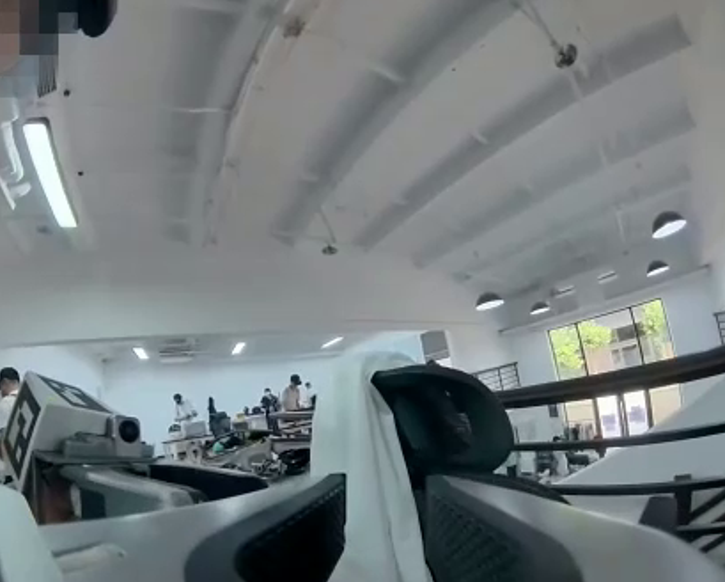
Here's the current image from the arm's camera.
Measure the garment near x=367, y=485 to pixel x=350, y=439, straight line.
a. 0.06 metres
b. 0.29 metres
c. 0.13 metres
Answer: a.
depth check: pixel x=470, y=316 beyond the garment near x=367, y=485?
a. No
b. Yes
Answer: b.
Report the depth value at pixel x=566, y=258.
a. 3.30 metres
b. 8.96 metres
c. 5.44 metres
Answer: c.
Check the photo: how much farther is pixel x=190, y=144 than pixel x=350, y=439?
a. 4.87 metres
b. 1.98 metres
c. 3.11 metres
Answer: b.
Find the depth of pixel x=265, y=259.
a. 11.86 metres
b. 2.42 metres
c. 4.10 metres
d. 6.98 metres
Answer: c.
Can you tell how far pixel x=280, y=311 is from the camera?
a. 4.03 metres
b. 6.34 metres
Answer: a.
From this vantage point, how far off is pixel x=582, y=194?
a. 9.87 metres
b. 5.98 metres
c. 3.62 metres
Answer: c.
